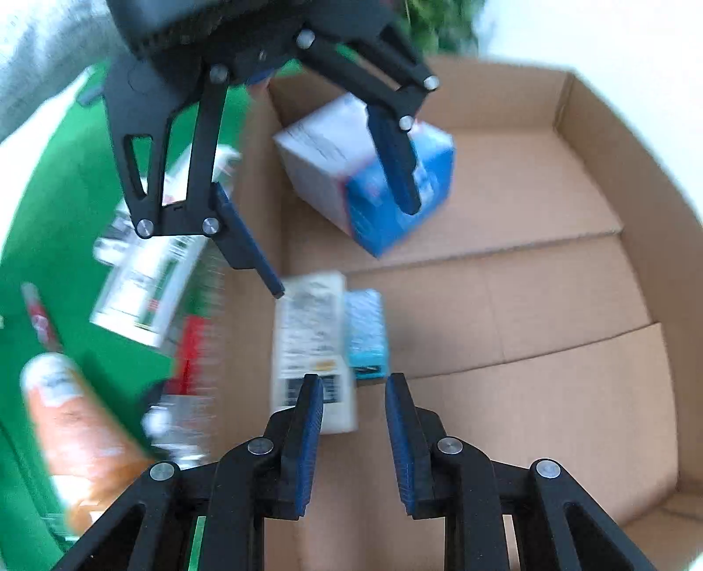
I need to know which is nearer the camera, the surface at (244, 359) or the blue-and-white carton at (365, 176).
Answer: the surface at (244, 359)
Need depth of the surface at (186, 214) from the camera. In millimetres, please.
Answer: 116 mm
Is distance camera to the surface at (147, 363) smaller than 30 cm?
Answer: yes
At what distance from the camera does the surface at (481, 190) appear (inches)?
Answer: 10.0 in
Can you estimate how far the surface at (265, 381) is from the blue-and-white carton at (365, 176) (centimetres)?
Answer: 13.6 cm
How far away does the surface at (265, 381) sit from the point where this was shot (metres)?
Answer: 0.180 m
